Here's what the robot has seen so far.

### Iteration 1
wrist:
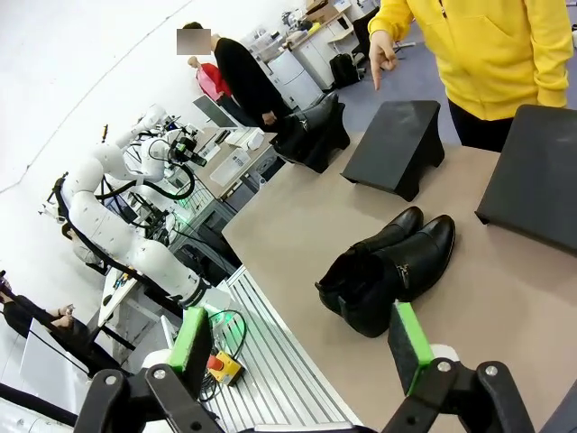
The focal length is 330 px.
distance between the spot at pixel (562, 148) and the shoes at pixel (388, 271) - 37 centimeters
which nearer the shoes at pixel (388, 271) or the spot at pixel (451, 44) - the shoes at pixel (388, 271)

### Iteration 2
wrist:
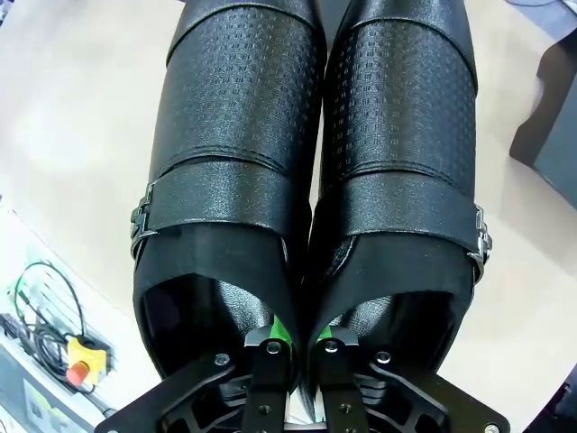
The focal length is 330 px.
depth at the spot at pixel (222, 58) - 12 centimeters
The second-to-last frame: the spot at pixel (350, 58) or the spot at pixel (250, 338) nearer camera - the spot at pixel (250, 338)
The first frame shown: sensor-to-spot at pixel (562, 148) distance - 39 centimeters
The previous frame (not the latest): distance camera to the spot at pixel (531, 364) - 33 centimeters
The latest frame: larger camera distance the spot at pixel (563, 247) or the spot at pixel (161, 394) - the spot at pixel (563, 247)
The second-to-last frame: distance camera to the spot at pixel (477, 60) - 59 centimeters
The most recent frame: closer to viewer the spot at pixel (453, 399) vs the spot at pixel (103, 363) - the spot at pixel (453, 399)
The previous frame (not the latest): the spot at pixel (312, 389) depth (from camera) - 70 centimeters
